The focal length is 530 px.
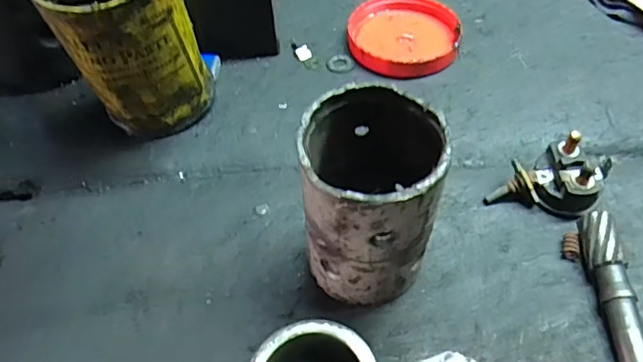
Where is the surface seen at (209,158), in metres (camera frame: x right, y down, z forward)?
(-0.075, -0.015, 0.366)

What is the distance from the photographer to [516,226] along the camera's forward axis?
0.32 meters

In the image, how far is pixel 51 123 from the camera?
392 millimetres

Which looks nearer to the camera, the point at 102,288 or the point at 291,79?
the point at 102,288

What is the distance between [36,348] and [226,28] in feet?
0.81

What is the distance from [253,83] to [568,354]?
28.3cm

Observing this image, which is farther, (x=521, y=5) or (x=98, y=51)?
(x=521, y=5)

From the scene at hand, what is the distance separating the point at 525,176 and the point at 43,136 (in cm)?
32.6

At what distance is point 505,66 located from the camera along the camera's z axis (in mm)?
408

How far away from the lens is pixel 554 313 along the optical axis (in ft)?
0.93

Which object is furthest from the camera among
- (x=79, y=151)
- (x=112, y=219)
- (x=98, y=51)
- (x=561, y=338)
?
(x=79, y=151)

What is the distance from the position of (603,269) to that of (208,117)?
27.6 cm

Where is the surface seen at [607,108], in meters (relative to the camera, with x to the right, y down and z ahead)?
(0.213, -0.054, 0.374)

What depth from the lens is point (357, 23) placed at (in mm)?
429

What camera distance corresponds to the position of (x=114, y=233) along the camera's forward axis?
33.5 centimetres

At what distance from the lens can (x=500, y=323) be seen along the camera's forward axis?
11.13 inches

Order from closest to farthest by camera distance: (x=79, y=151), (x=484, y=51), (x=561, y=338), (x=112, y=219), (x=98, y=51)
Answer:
(x=561, y=338) → (x=98, y=51) → (x=112, y=219) → (x=79, y=151) → (x=484, y=51)

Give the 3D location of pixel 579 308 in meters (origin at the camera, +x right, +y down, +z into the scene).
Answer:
(0.146, 0.072, 0.283)

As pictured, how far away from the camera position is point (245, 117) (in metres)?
0.38

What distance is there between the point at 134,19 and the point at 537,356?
11.08 inches

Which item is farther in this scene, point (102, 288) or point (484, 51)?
point (484, 51)

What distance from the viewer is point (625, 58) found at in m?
0.41

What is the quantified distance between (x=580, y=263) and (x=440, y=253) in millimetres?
83
